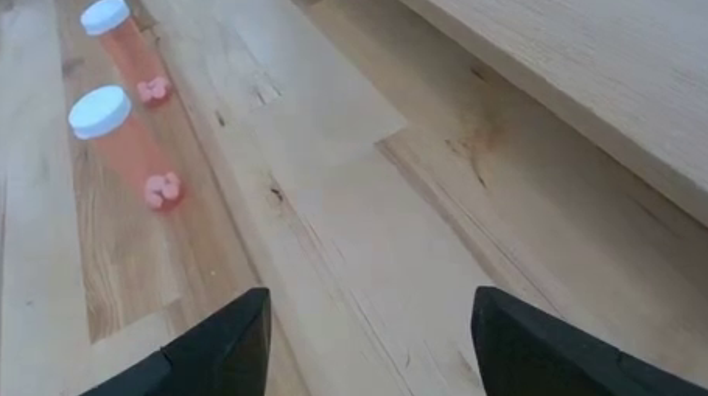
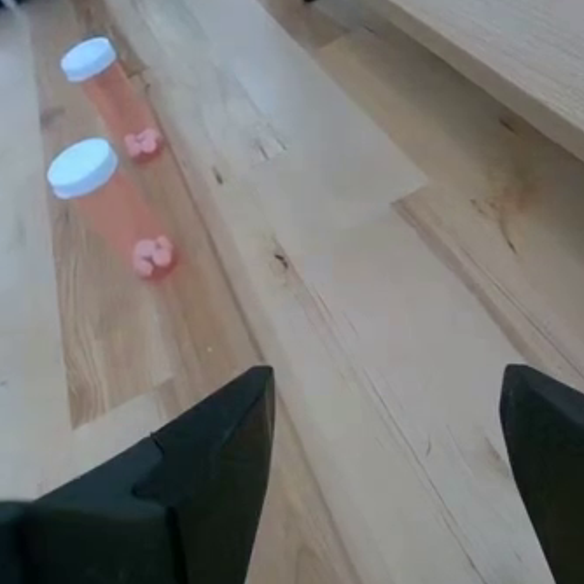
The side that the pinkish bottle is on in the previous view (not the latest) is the left.
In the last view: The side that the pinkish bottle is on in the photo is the left.
